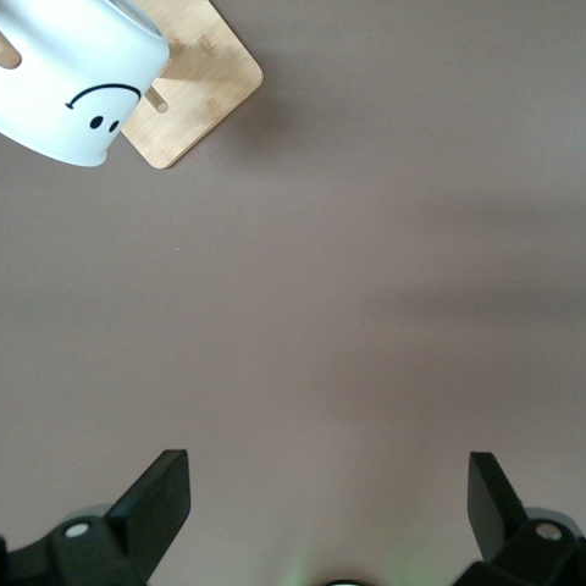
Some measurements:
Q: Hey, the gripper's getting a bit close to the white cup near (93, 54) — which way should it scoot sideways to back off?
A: right
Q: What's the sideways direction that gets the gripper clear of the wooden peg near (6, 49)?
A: right
